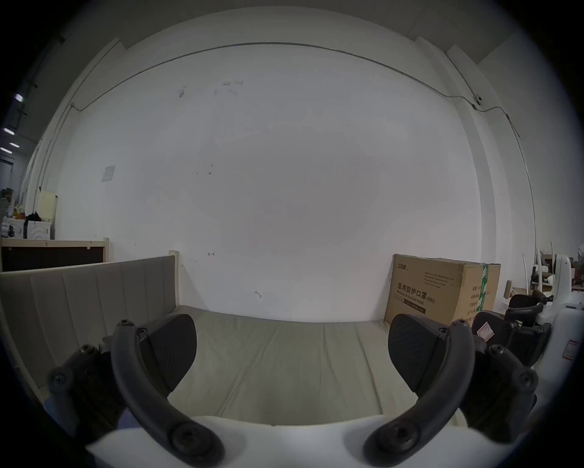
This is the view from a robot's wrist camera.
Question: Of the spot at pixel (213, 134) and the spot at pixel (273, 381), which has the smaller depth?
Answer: The spot at pixel (273, 381).

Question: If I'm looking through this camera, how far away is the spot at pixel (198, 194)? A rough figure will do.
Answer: 105 centimeters.

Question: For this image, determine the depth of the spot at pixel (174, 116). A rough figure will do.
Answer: 103 centimeters.

